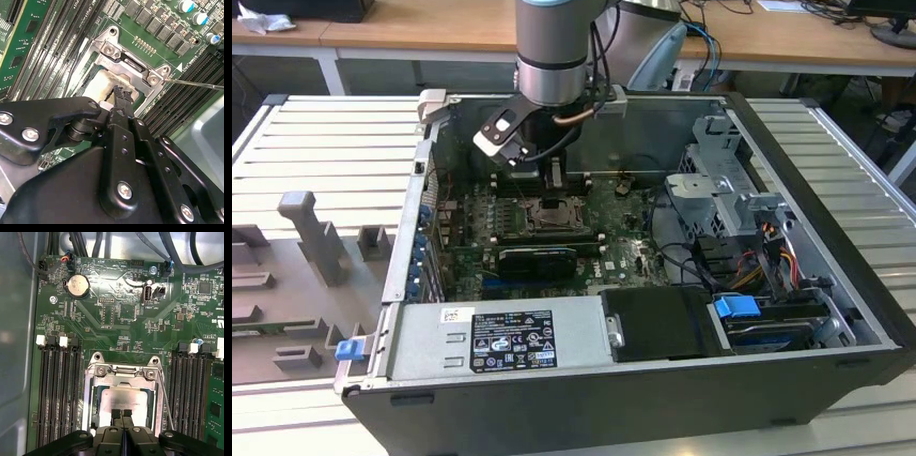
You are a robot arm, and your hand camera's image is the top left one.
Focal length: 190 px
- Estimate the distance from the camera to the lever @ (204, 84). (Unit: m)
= 0.169
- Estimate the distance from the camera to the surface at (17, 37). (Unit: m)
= 0.119
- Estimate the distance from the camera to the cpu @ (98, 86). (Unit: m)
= 0.162
